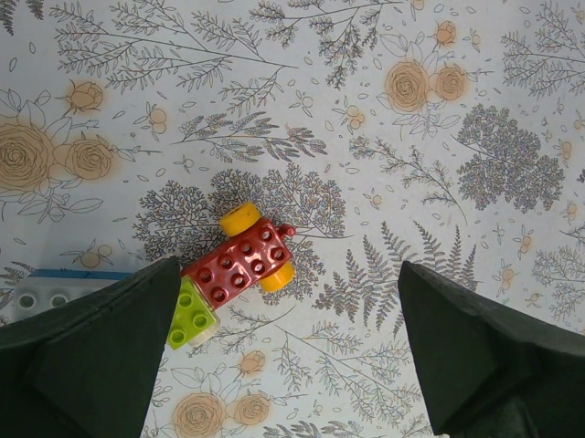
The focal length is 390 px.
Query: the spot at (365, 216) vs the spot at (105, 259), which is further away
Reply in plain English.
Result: The spot at (365, 216), by depth.
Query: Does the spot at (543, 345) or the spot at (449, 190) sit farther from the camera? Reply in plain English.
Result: The farther one is the spot at (449, 190).
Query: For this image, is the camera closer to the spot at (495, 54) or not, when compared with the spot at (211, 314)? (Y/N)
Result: N
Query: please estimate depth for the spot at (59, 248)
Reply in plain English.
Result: Maybe 25.6cm.
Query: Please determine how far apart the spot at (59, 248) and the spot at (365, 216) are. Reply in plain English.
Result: The distance is about 21.9cm.
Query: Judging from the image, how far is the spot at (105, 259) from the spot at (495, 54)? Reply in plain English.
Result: The distance is about 34.9cm.
